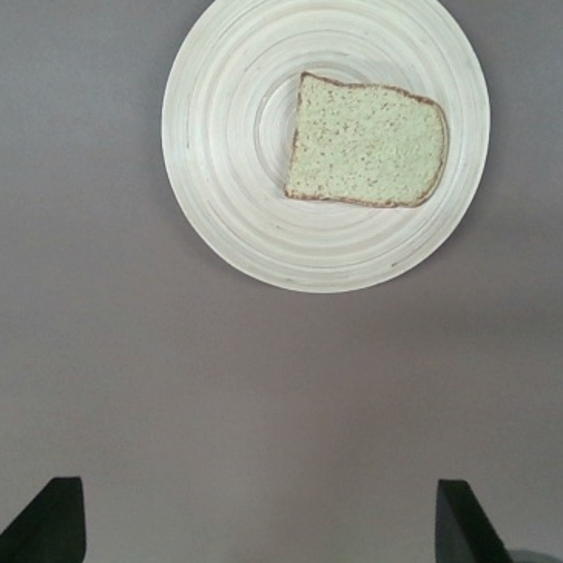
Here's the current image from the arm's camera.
> Out of the plate near (329, 16) and the bread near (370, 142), which is the smaller object in actual size?
the bread
> Right or left? Which way must the bread be moved for it to appear horizontally centred in the photo?
left
> With respect to the bread, does the plate near (329, 16) appear down or up in the frame?
up
